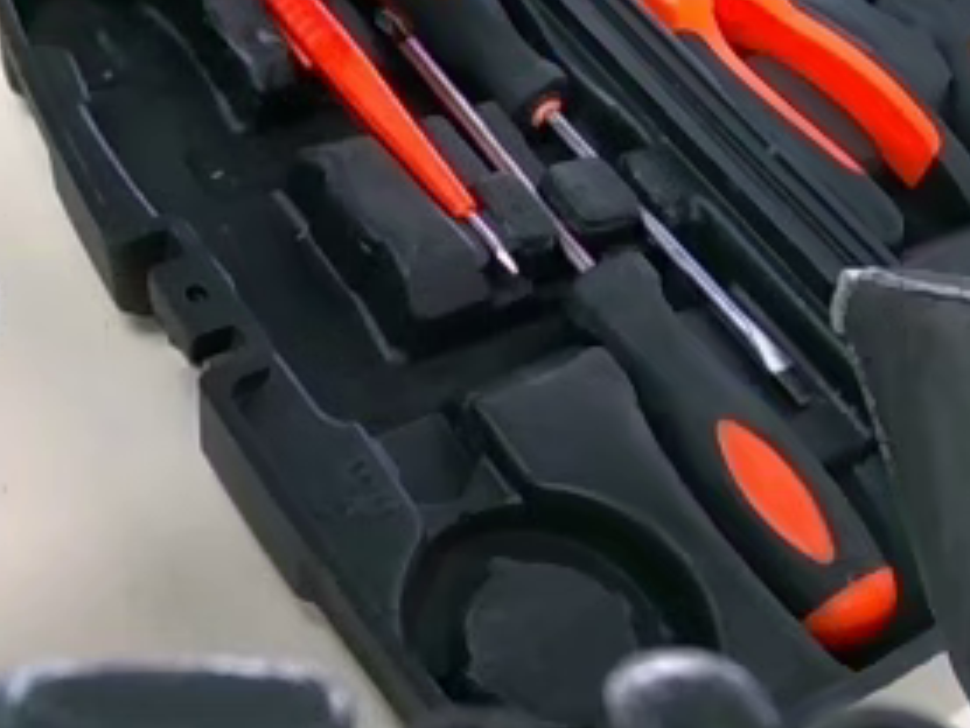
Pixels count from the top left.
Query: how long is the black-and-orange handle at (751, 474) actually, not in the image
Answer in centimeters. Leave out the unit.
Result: 8.7
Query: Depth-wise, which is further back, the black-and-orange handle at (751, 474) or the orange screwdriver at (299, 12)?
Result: orange screwdriver
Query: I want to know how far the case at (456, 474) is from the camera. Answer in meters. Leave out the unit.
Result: 0.255
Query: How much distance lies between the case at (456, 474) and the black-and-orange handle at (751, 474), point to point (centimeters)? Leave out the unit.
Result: 5.5
